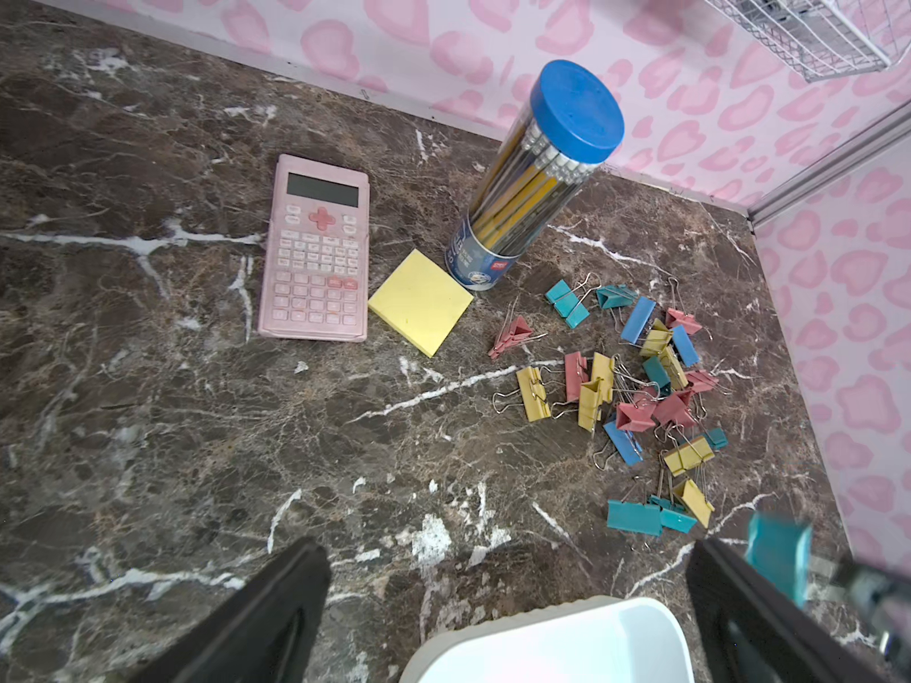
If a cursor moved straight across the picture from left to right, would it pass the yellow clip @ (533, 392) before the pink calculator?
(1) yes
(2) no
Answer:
2
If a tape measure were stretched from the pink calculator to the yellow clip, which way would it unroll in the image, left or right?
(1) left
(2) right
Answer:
2
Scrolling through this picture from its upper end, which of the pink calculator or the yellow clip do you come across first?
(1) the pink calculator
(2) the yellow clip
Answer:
1
